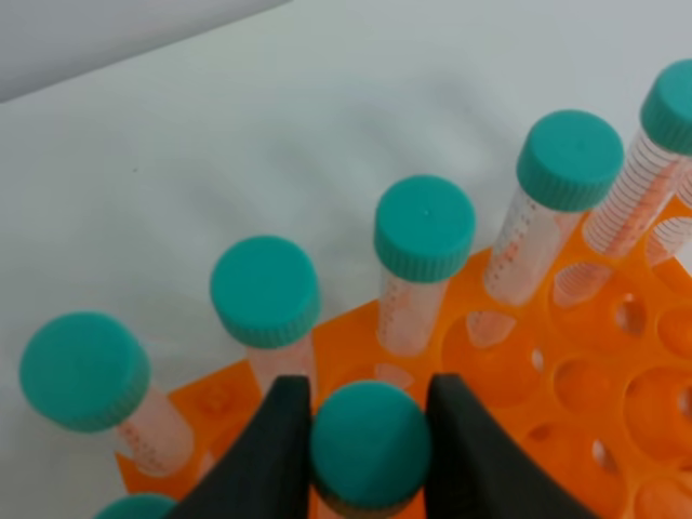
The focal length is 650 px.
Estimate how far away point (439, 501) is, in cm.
11.0
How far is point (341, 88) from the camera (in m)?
0.32
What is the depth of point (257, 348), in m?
0.14
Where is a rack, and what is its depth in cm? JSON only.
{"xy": [606, 401], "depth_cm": 18.7}
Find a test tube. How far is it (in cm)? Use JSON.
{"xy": [370, 441], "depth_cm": 10.5}
